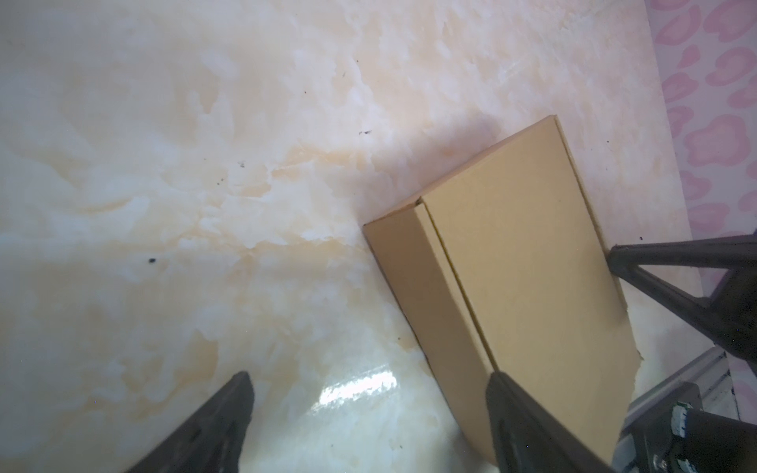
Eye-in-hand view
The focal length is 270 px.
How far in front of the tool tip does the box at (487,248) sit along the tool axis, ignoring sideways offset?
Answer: Roughly 5.5cm
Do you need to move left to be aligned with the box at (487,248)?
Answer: Nope
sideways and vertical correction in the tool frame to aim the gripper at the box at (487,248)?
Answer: Right by 6.0cm, up by 2.2cm
